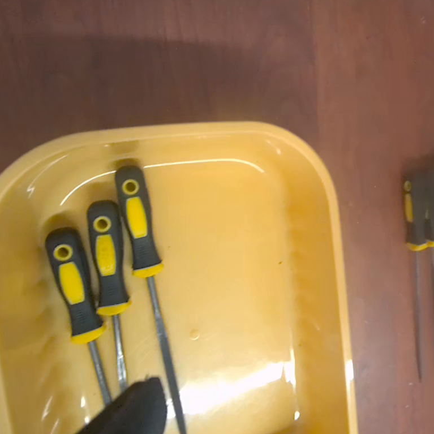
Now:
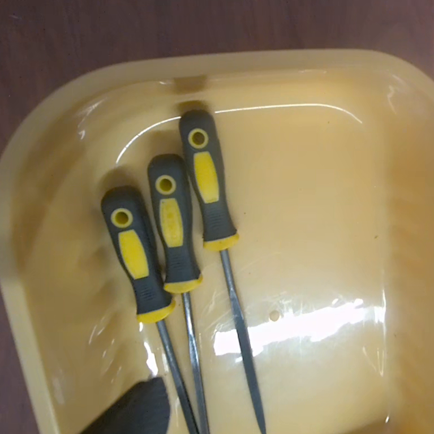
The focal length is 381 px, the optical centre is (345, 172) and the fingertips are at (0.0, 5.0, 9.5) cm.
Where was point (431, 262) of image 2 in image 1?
[317, 275]
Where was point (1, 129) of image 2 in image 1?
out of view
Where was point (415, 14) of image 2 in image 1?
[303, 93]
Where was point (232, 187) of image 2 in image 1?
[158, 225]
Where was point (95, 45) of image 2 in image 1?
[45, 118]
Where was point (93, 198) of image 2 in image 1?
[38, 237]
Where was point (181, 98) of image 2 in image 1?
[117, 157]
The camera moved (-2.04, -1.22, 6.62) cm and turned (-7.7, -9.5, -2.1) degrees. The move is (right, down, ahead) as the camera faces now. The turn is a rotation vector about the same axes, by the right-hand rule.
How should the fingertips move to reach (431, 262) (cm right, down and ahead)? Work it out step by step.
In image 1: (317, 275)
Lens distortion: small
With the camera's turn undone = (317, 275) rotated by (7.7, 9.5, 2.1) degrees = (378, 222)
Disparity in x = 378 - 431 = -53 px
Pixels from centre = 378 - 345 = 33 px
Depth = (focal length × move right - pixels from centre × move ahead) / disparity = (381 × (-2.04) - 33 × 6.62) / (-53) = (-777.24 - 218.46) / (-53) = -995.7 / (-53) = 18.8 cm
Right of the camera ≈ 4.2 cm
Down from the camera ≈ 4.2 cm
From the fingertips = (right, down, depth) - fingertips = (4.2, 4.2, 18.8) - (0.0, 5.0, 9.5) = (4.2, -0.8, 9.3) cm
Between the fingers? no
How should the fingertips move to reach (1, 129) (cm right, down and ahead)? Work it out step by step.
In image 1: out of view, so can't triangulate
Depth by eye ≈ 16.3 cm
Right of the camera = (x - centre x) × depth / focal length = (1 - 345) × 16.3 / 381 = -14.7 cm
Down from the camera = (y - centre y) × depth / focal length = (129 - 172) × 16.3 / 381 = -1.8 cm
From the fingertips = (right, down, depth) - fingertips = (-14.7, -1.8, 16.3) - (0.0, 5.0, 9.5) = (-14.7, -6.8, 6.8) cm
Between the fingers? no
